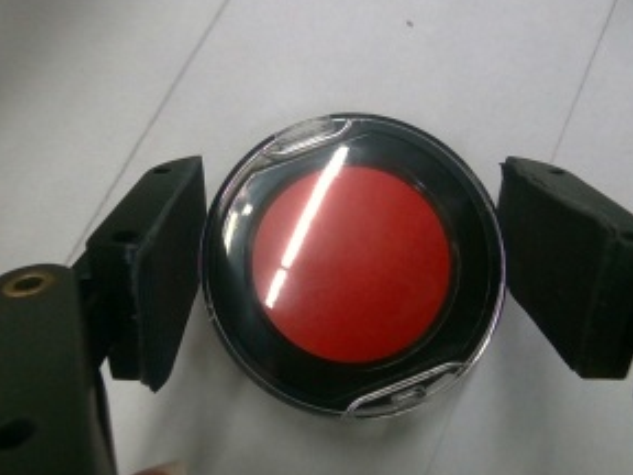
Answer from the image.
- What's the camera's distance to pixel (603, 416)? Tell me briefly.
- The camera is 10.6 cm from pixel (603, 416).
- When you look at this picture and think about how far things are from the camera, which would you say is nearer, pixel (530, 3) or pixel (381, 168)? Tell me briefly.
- Pretty sure it's pixel (381, 168).
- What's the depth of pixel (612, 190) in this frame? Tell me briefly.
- Looks like 11.7 cm.
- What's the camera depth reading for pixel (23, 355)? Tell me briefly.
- The camera is 5.7 cm from pixel (23, 355).
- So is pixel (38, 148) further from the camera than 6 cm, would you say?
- Yes
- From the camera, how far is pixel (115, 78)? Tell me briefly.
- Pixel (115, 78) sits about 12.0 cm away.
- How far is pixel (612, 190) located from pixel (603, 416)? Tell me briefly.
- Around 5.4 cm, point to point.
